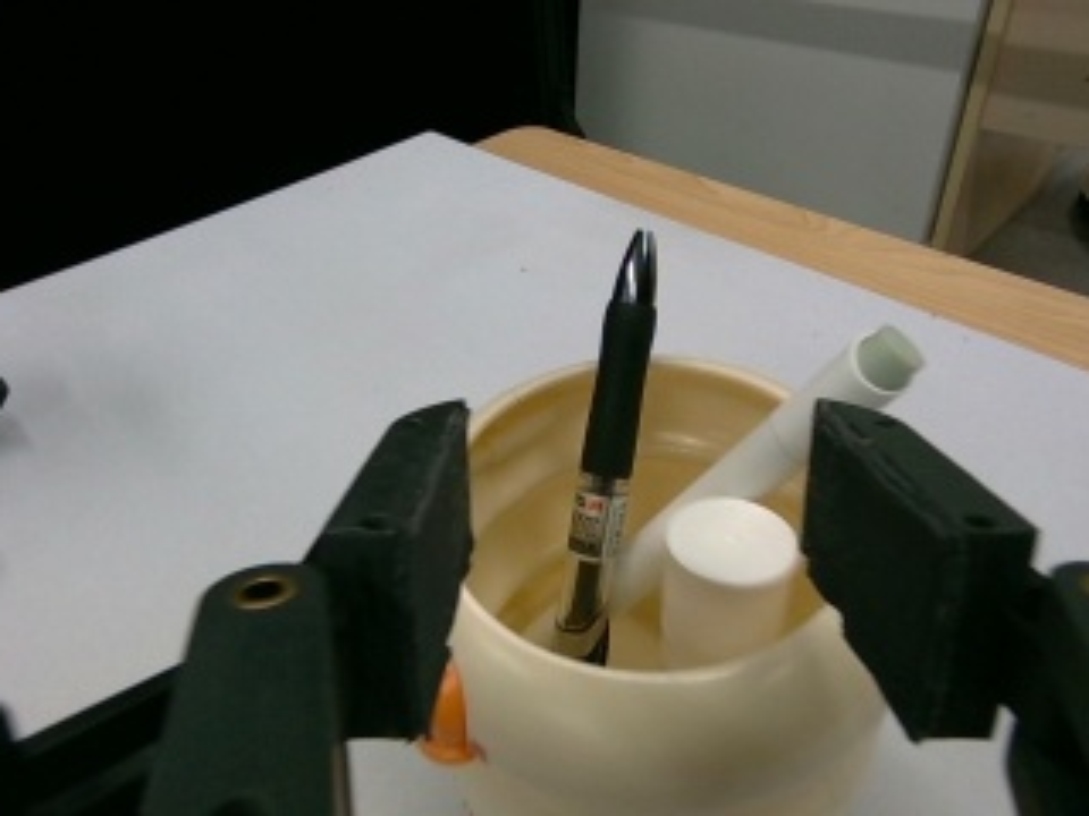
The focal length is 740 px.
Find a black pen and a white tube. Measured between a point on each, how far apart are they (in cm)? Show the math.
Black pen: at (593, 518), depth ≈ 15.0 cm
White tube: at (862, 379), depth ≈ 10.9 cm
Gap in the image plane ≈ 4.7 cm
Depth gap = 15.0 - 10.9 = 4.1 cm
Straight-line distance = sqrt(gap in the image plane^2 + depth gap^2) = sqrt(4.7^2 + 4.1^2) = 6.2 cm
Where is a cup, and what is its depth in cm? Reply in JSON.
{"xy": [627, 739], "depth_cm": 11.0}
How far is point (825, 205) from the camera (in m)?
1.495
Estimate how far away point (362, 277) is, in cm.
41.5
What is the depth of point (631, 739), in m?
0.110
